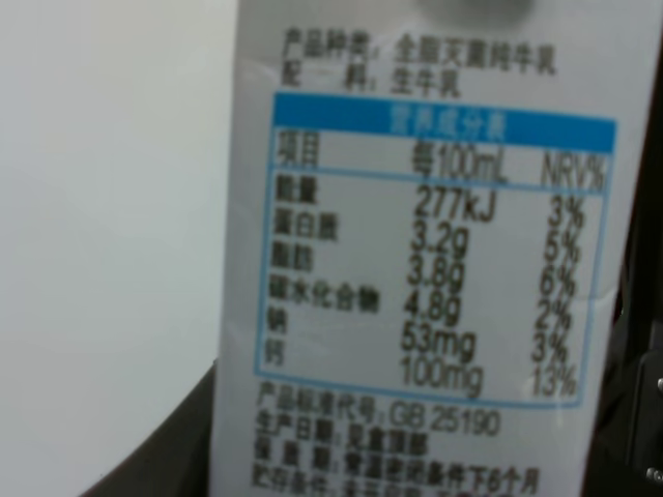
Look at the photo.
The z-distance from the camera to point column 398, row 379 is 0.07 meters.
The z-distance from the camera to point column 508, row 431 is 0.07 meters.
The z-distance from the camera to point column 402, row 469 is 0.07 meters.
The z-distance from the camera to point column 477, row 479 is 0.07 meters.
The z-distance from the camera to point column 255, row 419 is 0.07 meters.
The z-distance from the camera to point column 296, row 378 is 0.07 meters.
